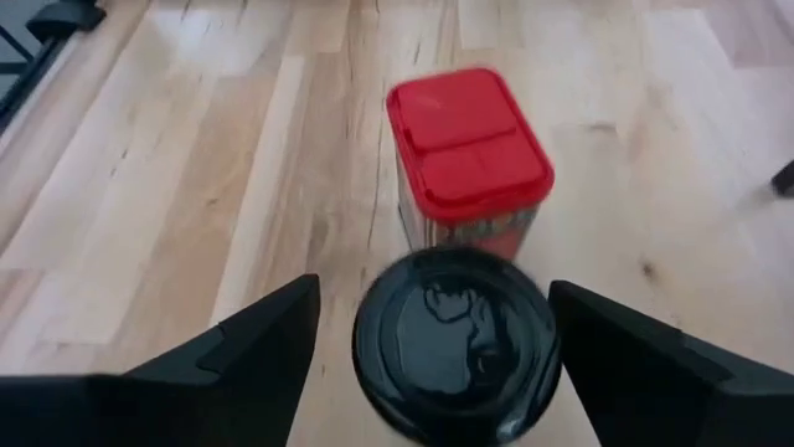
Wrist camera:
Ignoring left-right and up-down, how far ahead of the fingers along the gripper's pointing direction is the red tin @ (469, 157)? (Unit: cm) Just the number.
4.1
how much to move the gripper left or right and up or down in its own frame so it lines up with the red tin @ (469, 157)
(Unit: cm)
right: 1.4 and up: 3.0
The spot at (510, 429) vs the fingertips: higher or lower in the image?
lower
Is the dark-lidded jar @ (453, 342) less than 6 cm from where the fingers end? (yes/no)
yes
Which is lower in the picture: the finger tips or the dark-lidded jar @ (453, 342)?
the dark-lidded jar @ (453, 342)
